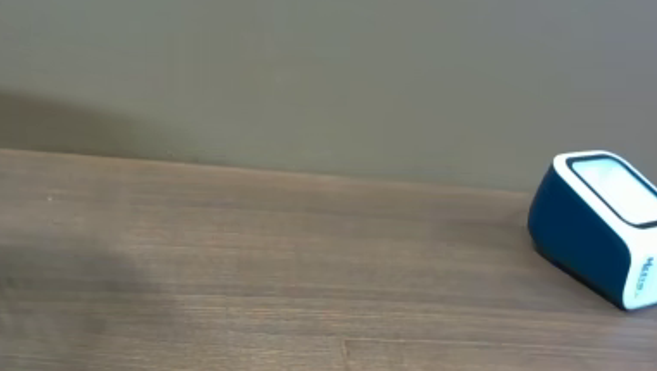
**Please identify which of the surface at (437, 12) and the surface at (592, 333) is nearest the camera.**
surface at (592, 333)

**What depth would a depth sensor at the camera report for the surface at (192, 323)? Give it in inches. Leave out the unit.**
14.5

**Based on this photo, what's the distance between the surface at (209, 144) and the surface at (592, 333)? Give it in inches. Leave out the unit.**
16.0

